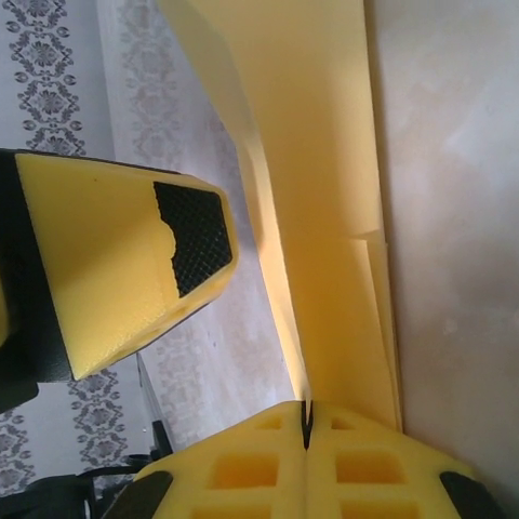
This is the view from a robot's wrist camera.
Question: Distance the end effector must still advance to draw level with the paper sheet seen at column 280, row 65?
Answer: Something like 0.9 inches.

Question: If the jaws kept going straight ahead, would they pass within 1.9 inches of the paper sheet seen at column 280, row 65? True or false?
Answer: False.

